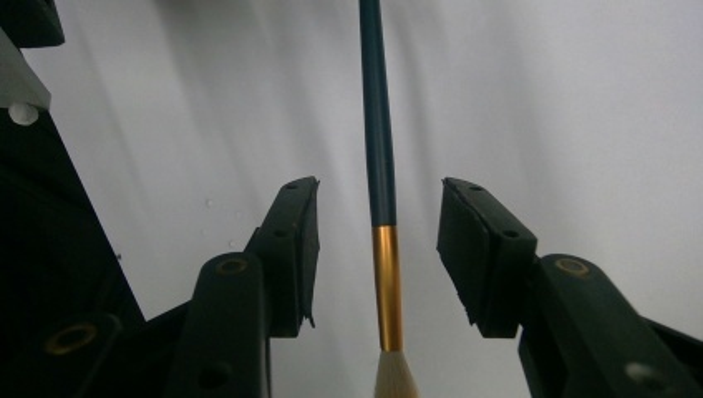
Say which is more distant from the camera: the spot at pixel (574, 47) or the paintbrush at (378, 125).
It would be the spot at pixel (574, 47).

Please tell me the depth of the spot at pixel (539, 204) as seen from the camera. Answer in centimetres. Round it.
17 centimetres.

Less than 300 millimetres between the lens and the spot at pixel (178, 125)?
yes

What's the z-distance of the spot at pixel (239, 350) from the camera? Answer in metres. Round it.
About 0.05 metres from the camera.

